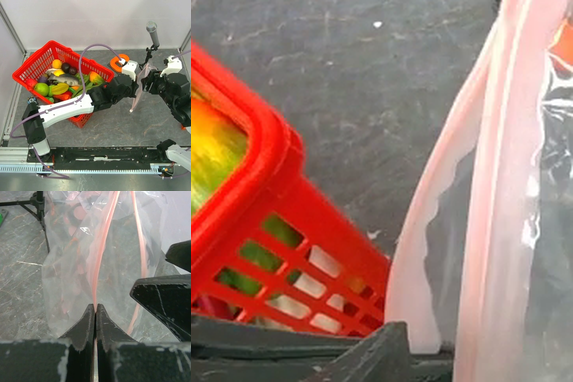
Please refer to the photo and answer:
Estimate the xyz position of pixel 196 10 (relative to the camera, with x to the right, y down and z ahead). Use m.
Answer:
(-0.174, -0.176, 0.750)

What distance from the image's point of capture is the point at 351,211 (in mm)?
567

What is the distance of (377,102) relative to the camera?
0.602m

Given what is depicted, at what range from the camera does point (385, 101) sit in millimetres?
599

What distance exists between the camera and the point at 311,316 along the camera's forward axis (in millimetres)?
406

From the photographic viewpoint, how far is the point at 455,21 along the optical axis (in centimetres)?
60.0

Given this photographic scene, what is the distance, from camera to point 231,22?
0.722m

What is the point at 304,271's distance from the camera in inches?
14.82

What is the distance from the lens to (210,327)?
170 mm

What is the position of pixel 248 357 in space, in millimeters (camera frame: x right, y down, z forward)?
(-30, 39, 168)

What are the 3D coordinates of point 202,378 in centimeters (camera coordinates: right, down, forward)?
(-3.6, 3.9, 14.9)

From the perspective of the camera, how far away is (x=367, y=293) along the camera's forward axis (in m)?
0.443
